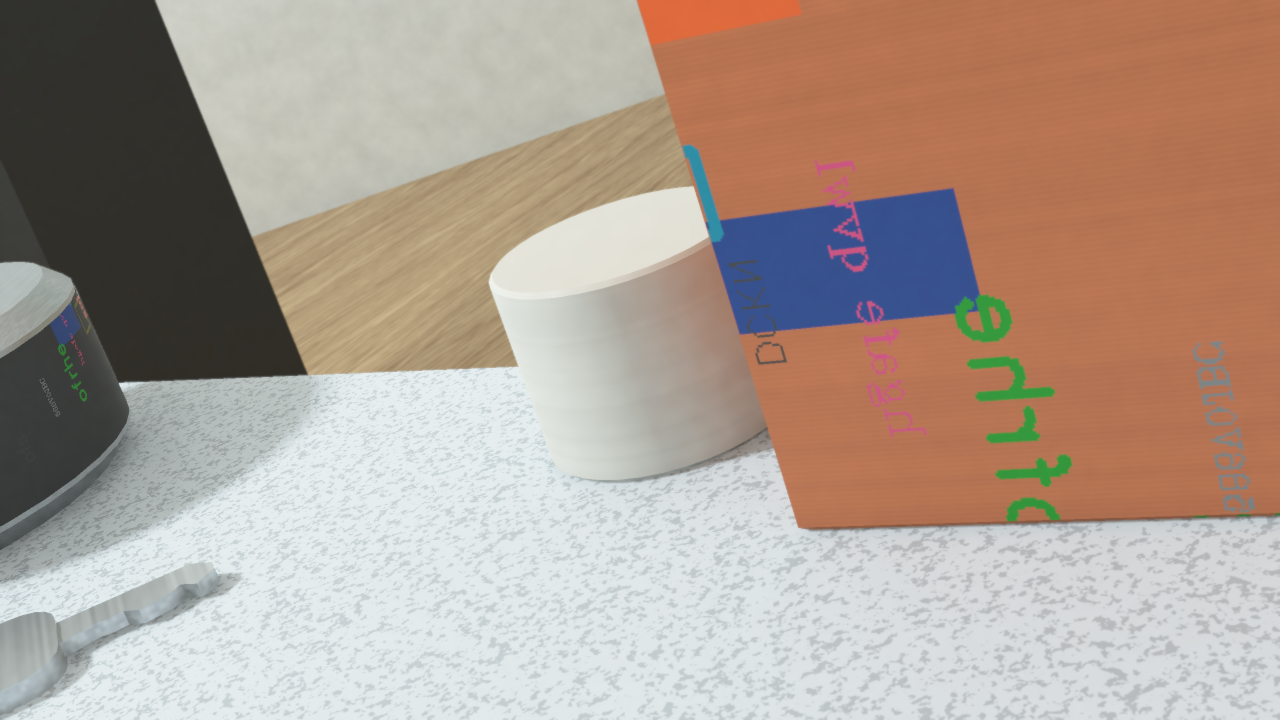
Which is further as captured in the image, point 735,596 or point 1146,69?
point 735,596

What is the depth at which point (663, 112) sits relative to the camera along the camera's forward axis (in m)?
3.54

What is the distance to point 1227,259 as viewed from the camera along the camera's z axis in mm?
171

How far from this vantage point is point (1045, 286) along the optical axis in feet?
0.59

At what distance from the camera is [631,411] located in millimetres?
234

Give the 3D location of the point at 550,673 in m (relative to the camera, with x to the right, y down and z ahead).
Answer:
(-0.010, 0.036, 0.198)

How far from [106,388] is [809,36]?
0.594 ft

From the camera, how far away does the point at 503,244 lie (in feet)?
9.82

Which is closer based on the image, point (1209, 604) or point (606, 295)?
point (1209, 604)

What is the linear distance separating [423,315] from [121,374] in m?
1.11

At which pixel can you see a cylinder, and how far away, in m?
[628,340], 0.230 m

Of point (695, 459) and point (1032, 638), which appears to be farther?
point (695, 459)

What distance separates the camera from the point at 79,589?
0.26 metres

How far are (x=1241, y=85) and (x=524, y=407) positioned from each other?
14.2 centimetres

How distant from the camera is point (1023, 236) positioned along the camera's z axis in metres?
0.18

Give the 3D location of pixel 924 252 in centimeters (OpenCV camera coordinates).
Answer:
(3.1, -1.2, 18.5)

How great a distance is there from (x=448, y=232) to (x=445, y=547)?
9.755ft

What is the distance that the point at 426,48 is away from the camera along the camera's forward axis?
3.58m
